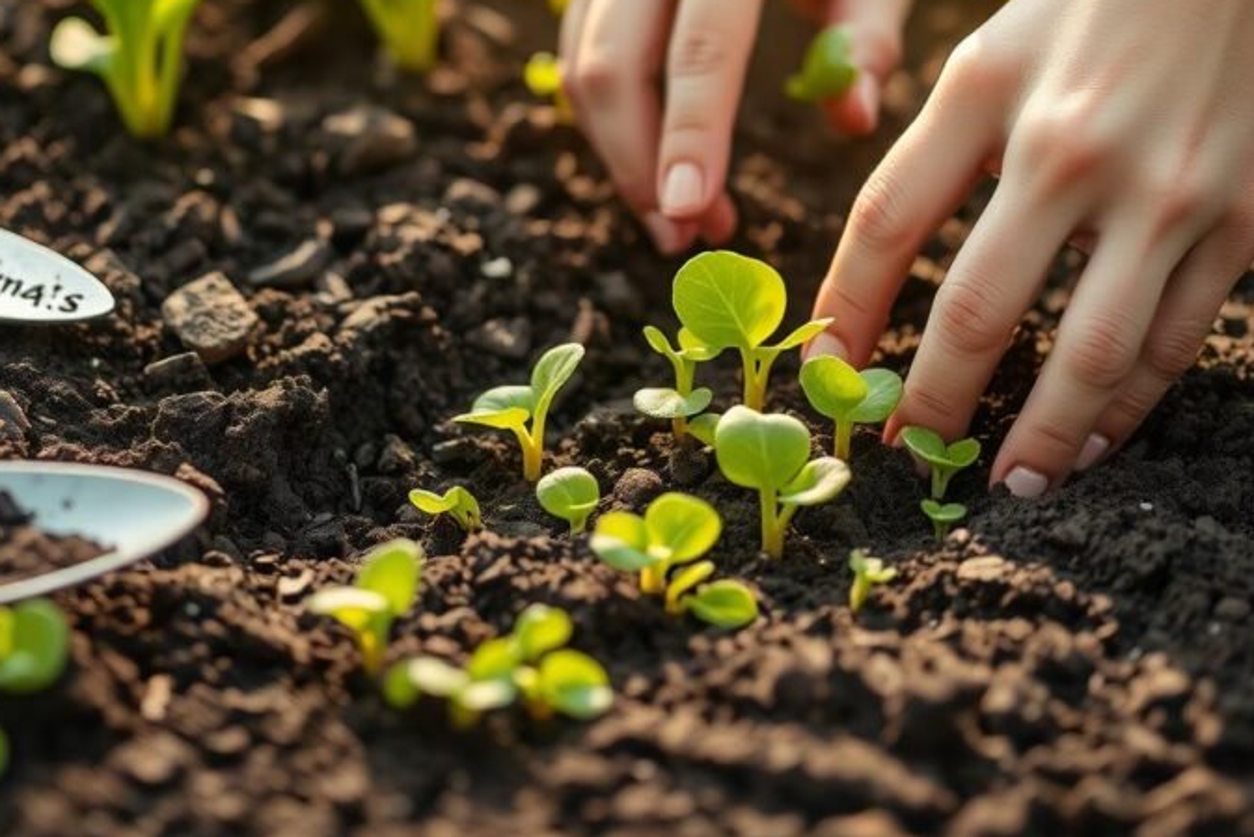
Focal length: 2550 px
The object referred to as the tiny sprout at [511, 673] is roughly 6 centimetres long.
